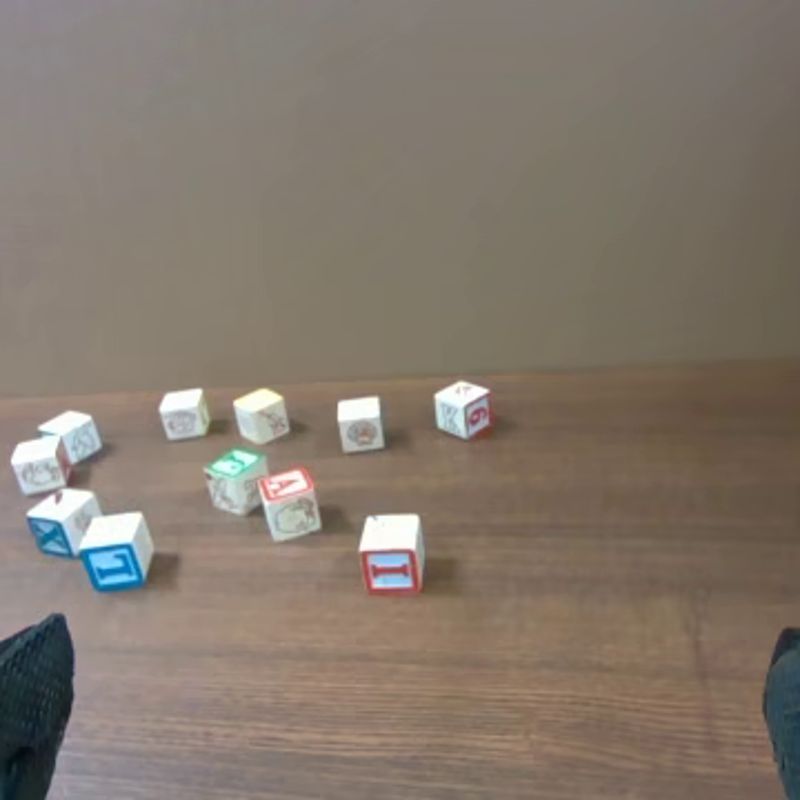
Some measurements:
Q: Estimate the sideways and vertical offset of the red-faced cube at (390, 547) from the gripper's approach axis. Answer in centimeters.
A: 1.7 to the left, then 15.5 down
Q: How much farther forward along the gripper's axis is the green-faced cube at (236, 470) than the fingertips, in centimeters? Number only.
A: 32.8
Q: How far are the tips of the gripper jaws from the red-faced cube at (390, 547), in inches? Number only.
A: 11.1
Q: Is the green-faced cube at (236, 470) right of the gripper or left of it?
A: left
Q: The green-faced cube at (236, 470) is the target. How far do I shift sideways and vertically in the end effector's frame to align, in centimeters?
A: 12.0 to the left, then 16.3 down
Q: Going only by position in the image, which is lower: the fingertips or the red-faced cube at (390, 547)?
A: the fingertips
